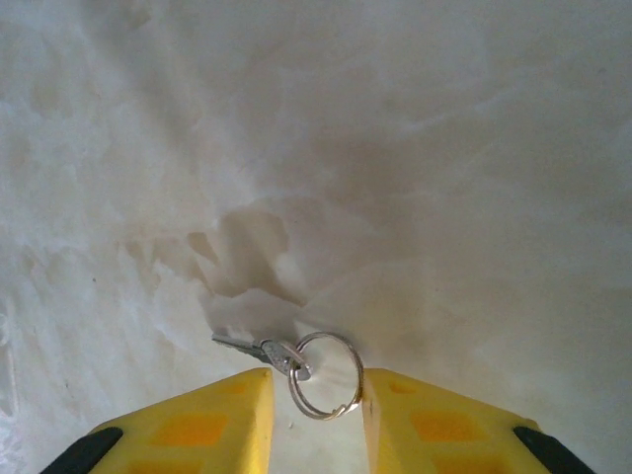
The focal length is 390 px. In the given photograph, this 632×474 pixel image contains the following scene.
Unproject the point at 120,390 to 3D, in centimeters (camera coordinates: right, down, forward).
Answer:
(-8.6, 6.6, 17.0)

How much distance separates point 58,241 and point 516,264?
0.602ft

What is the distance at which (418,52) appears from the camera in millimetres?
75

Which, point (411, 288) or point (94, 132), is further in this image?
point (94, 132)

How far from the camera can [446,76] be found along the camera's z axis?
73 mm

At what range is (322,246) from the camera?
0.318 ft

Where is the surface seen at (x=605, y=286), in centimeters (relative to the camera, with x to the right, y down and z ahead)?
(5.0, 0.8, 6.7)

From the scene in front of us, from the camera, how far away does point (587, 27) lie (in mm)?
61

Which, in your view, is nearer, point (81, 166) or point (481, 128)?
point (481, 128)

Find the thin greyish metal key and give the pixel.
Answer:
(242, 344)

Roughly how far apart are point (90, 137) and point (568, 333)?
159 millimetres

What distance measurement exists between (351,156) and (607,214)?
0.049m

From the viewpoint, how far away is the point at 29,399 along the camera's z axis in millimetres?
237

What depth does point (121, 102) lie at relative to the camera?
0.421 ft

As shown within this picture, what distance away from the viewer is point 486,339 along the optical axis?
0.080 meters

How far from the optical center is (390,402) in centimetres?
7.3

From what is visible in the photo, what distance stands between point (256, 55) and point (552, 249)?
0.079m

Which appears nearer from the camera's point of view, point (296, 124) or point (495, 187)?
point (495, 187)
